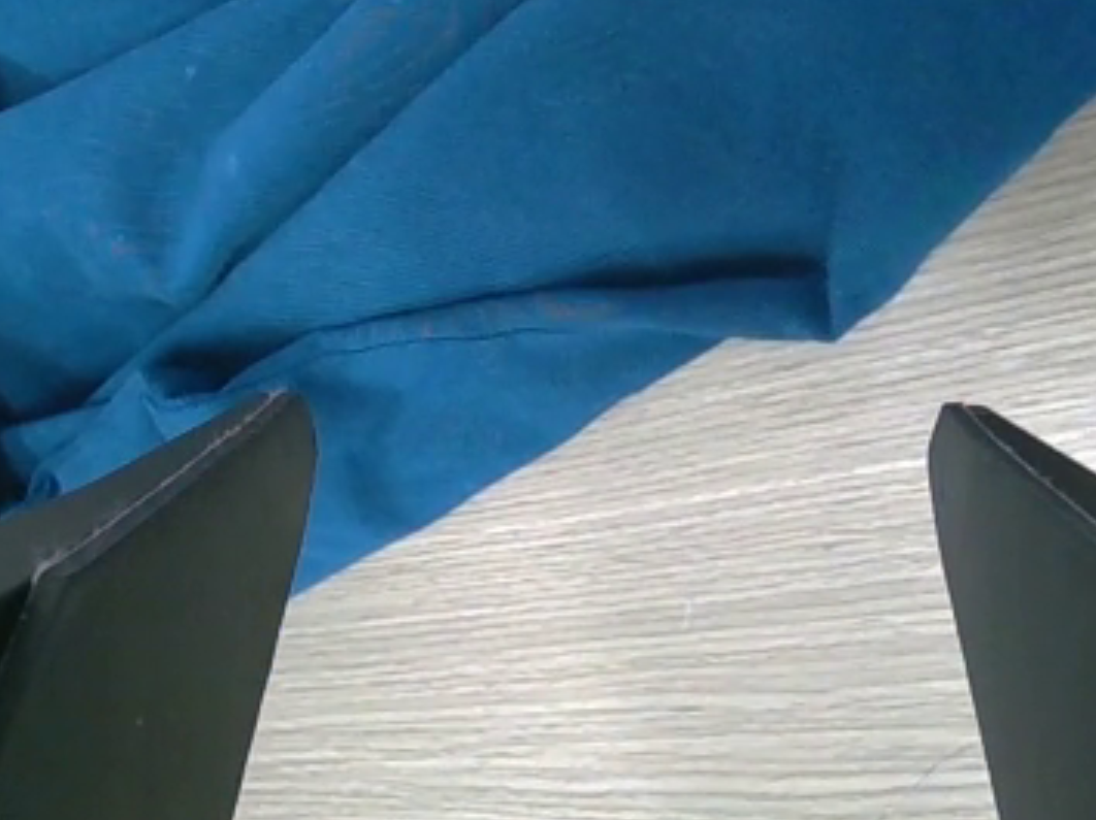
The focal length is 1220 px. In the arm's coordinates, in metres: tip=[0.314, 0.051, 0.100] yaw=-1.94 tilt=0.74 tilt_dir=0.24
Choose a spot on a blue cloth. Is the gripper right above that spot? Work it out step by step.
Blue cloth: at (441, 29)
Spot straight below the gripper: (813, 274)
Offset right in the image ≈ -0.066 m
Offset up in the image ≈ 0.040 m
Image right, in the arm's axes = (cos(yaw), sin(yaw)) = (cos(-1.94), sin(-1.94)) = (-0.361, -0.933)
Image up, in the arm's axes = (-sin(yaw), cos(yaw)) = (0.933, -0.361)
Move = offset right * image right + offset up * image up = -0.066 * (-0.361, -0.933) + 0.040 * (0.933, -0.361) = (0.061, 0.047) m
Goal = tip + move = (0.314, 0.051) + (0.061, 0.047) = (0.375, 0.098) m
Distance to move = sqrt(0.061^2 + 0.047^2) = 0.077 m
Lined up (within 0.02 m)? 0.077 >= 0.02, so no
